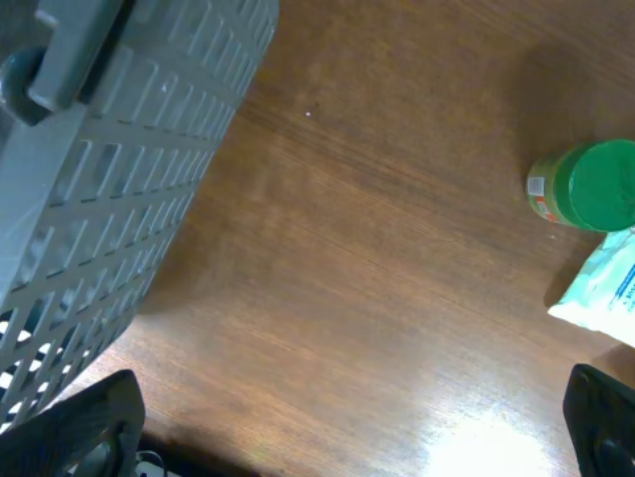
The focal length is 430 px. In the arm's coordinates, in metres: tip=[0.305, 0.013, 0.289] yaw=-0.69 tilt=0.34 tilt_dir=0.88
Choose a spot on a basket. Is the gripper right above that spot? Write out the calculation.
Basket: pixel (78, 199)
Spot straight below the gripper: (355, 239)
Gap right in the image ~ -0.110 m
Gap up in the image ~ 0.040 m
Image right, in the arm's axes = (cos(yaw), sin(yaw)) = (cos(-0.69), sin(-0.69)) = (0.771, -0.637)
Image up, in the arm's axes = (-sin(yaw), cos(yaw)) = (0.637, 0.771)
Move = gap right * image right + gap up * image up = -0.110 * (0.771, -0.637) + 0.040 * (0.637, 0.771) = (-0.059, 0.101) m
New position = tip + move = (0.305, 0.013) + (-0.059, 0.101) = (0.246, 0.114) m
Length of the move = sqrt((-0.059)**2 + 0.101**2) = 0.117 m
Lined up (within 0.02 m)? 0.117 >= 0.02, so no
